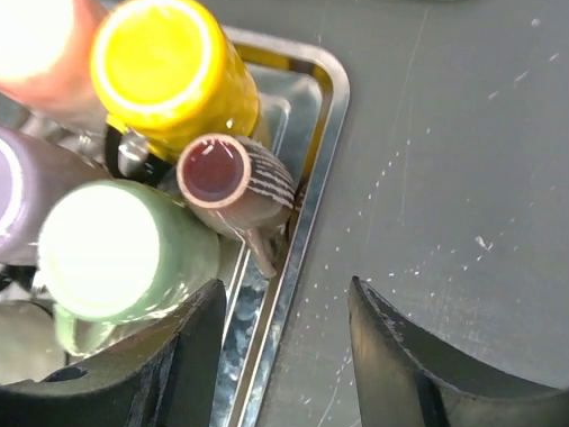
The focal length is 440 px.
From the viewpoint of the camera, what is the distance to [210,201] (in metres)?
0.239

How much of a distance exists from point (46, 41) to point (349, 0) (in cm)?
21.1

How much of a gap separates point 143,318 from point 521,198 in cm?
26.0

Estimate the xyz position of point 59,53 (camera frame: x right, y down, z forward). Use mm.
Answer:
(-132, -94, 264)

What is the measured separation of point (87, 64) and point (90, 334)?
18.1 centimetres

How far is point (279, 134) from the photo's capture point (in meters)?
0.329

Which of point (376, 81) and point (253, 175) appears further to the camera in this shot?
point (376, 81)

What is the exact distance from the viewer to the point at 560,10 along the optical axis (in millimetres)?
313

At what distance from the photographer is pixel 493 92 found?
1.023 ft

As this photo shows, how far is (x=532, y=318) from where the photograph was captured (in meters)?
0.287

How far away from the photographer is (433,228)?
1.000 feet

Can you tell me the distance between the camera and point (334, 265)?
31.1cm

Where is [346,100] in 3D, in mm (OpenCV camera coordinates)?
(45, -80, 315)

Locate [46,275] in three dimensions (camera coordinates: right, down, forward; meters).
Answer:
(-0.131, 0.035, 0.245)

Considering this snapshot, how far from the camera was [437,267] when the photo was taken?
11.84 inches

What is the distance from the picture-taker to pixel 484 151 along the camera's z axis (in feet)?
1.007

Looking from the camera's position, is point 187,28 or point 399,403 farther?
point 187,28

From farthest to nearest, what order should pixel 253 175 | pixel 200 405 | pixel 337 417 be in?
pixel 337 417, pixel 253 175, pixel 200 405

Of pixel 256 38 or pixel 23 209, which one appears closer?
pixel 23 209

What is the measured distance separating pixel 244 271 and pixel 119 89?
144mm

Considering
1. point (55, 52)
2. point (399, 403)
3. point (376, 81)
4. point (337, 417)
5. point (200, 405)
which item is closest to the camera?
point (399, 403)

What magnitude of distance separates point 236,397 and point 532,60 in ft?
1.048

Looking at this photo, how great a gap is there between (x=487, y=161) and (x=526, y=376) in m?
0.149
